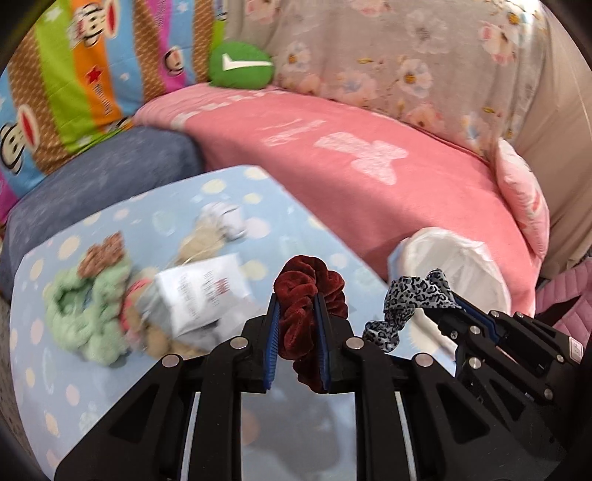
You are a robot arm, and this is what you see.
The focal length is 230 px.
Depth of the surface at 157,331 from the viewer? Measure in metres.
It's 0.179 m away.
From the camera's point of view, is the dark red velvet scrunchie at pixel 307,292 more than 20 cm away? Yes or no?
No
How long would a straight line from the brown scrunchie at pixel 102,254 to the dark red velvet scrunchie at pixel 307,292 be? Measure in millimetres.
Around 233 mm, point to point.
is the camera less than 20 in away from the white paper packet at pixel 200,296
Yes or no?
Yes
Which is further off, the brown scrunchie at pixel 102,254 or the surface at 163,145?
It would be the surface at 163,145.
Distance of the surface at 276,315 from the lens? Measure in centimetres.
I'd say 10.0 cm.
